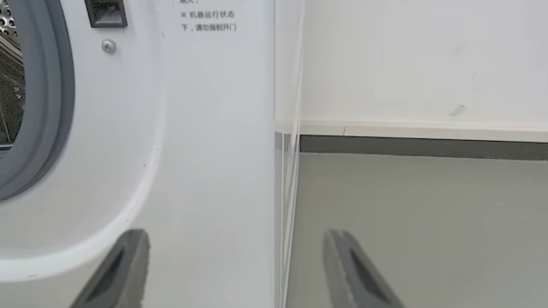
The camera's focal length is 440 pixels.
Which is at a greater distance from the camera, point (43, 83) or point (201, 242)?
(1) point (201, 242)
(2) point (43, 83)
1
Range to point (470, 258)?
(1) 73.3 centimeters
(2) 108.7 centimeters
1
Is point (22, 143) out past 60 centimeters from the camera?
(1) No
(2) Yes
1
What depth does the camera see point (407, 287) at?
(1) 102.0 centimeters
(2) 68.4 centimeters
2
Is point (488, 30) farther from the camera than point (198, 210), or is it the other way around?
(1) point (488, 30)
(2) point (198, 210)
1
